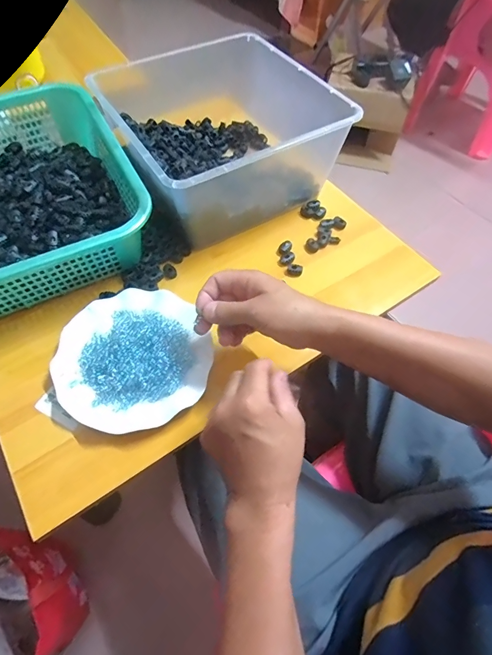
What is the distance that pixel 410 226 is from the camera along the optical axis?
4.977 feet

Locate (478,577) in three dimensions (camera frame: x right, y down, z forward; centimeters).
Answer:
(19.0, 20.5, 29.8)

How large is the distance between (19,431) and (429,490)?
48.8cm

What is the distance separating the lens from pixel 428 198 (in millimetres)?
1410

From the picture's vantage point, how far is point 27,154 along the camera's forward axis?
2.045 feet

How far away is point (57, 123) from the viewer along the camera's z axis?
24.58 inches

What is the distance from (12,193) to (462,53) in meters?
1.524

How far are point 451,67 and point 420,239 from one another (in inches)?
30.05

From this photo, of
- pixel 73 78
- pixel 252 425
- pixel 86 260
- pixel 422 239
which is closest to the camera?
pixel 252 425

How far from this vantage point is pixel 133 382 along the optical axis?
415mm

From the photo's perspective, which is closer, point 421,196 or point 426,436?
point 426,436

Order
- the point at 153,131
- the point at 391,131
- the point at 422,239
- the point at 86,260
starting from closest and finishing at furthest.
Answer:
1. the point at 86,260
2. the point at 153,131
3. the point at 391,131
4. the point at 422,239

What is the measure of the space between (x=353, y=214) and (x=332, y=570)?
0.494 m

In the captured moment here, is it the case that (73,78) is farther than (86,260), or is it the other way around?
(73,78)

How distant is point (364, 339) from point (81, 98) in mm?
573

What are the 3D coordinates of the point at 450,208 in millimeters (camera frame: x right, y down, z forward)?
(768, -447, 1368)

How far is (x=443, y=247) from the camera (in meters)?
1.450

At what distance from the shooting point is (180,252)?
1.765 feet

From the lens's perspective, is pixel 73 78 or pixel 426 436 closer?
pixel 426 436

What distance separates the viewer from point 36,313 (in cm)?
49.5

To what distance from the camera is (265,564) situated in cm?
27.1

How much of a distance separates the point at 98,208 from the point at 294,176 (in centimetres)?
30.8

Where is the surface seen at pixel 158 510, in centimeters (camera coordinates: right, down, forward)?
(-23.7, 49.7, 98.8)
